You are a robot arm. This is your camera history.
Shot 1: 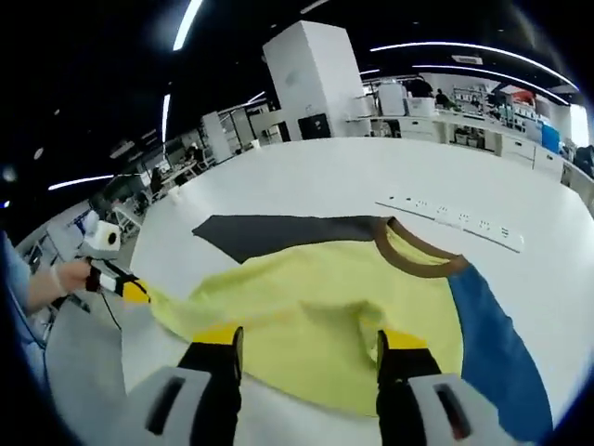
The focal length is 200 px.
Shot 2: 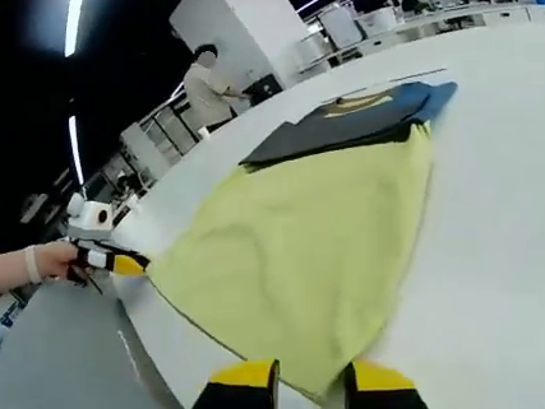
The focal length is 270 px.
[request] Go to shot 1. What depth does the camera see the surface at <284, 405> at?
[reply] 12.6 cm
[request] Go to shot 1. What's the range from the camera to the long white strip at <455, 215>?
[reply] 26.2 cm
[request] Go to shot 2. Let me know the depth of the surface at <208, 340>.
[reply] 18.0 cm
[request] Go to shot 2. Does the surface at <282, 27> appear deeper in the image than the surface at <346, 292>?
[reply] yes
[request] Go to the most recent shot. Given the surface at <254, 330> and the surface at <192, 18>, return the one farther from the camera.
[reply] the surface at <192, 18>
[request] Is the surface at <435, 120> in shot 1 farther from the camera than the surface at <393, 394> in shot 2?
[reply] yes
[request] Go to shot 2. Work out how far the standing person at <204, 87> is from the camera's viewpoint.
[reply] 232.8 cm
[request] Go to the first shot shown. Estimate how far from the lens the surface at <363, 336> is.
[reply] 15.9 cm
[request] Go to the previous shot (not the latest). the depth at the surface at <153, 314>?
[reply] 21.8 cm
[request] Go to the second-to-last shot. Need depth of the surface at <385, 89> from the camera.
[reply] 154.3 cm
